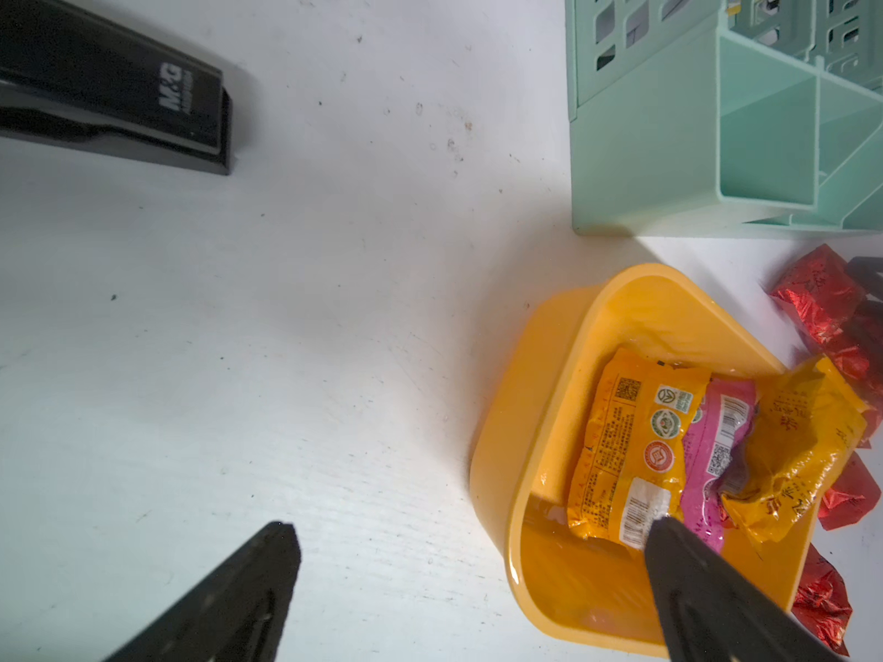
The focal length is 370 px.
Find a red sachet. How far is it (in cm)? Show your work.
Pixel: (851, 500)
Edges: (827, 530), (869, 472)
Apparent size = √((869 - 827)² + (530 - 472)²) = 72 px
Actual size ≈ 6.6 cm
Distance from the camera = focal length × actual size / apparent size = 370 × 6.6 / 72 = 33.9 cm
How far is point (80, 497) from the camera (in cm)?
13.6
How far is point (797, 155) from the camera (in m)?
0.192
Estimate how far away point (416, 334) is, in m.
0.188
